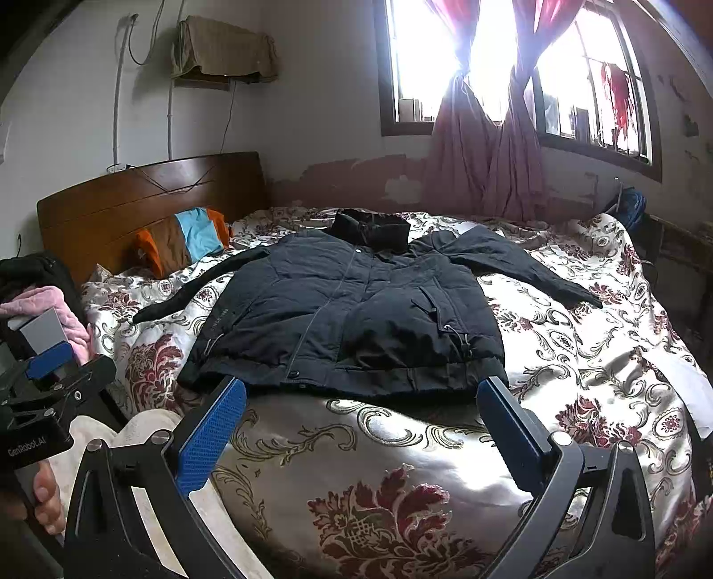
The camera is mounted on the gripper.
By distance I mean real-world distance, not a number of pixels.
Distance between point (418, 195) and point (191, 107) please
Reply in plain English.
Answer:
Straight line: 146.9 centimeters.
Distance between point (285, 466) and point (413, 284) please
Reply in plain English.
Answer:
Straight line: 39.5 centimeters.
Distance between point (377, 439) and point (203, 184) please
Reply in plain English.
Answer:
Straight line: 153.6 centimeters.
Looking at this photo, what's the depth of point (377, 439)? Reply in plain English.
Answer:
Estimated at 24.2 centimeters.
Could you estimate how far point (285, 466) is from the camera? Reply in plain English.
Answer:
Depth: 25.4 centimeters.
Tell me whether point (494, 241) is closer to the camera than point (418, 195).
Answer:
yes
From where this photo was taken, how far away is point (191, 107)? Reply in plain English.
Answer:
About 107.9 centimeters from the camera.
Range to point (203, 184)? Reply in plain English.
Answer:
The camera is 123.5 centimeters from point (203, 184).
